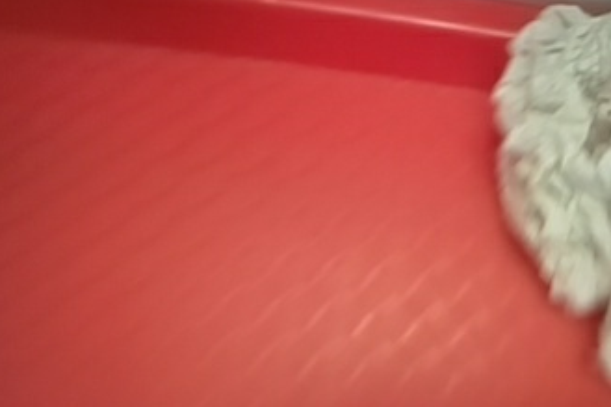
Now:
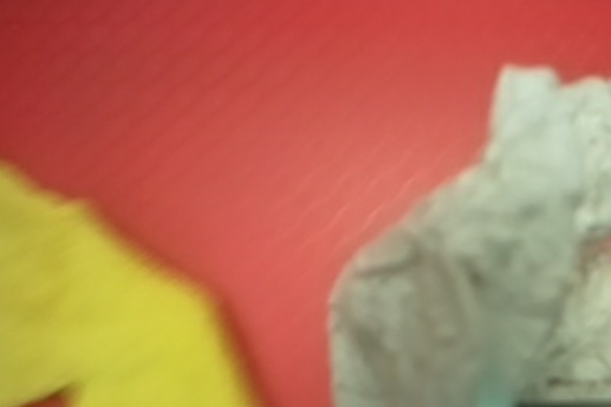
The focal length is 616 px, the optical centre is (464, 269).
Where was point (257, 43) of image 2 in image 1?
[7, 120]
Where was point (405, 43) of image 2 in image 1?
[204, 128]
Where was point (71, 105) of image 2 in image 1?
out of view
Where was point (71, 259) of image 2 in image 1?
out of view
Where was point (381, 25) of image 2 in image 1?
[174, 102]
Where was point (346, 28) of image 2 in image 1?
[126, 105]
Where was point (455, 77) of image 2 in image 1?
[267, 175]
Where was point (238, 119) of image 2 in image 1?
out of view
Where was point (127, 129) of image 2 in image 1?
out of view
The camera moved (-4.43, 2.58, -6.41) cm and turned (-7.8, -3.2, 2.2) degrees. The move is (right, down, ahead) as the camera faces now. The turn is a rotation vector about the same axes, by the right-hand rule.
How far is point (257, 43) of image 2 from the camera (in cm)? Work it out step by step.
In image 1: (7, 120)
Lens distortion: too large to triangulate
Depth ≈ 23.1 cm
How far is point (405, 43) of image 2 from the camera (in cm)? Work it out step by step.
In image 1: (204, 128)
Lens distortion: small
Corrected for the turn = (204, 128) rotated by (7.8, 3.2, -2.2) degrees = (227, 50)
Disparity in x = 227 - 405 = -178 px
Pixels from centre = 227 - 464 = -237 px
Depth = (focal length × move right - pixels from centre × move ahead) / disparity = (616 × (-4.43) - (-237) × (-6.41)) / (-178) = (-2728.88 - 1519.17) / (-178) = -4248.05 / (-178) = 23.9 cm
